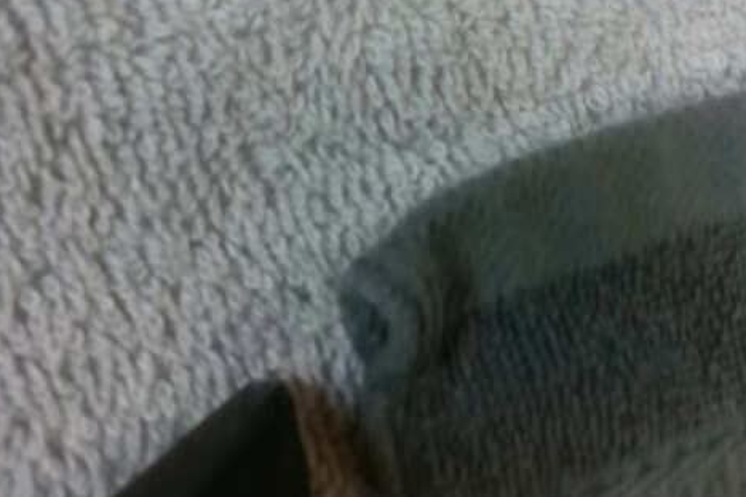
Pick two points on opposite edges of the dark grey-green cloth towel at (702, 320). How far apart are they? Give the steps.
Physical size ~ 4.3 cm
Edges: (649, 120), (736, 444)
Size in the image = sqrt((736 - 649)**2 + (444 - 120)**2) = 335 px
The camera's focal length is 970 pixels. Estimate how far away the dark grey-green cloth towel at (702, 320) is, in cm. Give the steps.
Distance from the camera = focal length * physical size / size in the image = 970 * 4.3 / 335 = 12.5 cm
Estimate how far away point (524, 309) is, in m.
0.111
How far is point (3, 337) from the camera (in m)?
0.101
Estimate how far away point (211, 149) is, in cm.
10.9
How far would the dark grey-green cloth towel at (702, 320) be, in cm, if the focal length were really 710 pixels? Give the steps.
Distance from the camera = focal length * physical size / size in the image = 710 * 4.3 / 335 = 9.1 cm
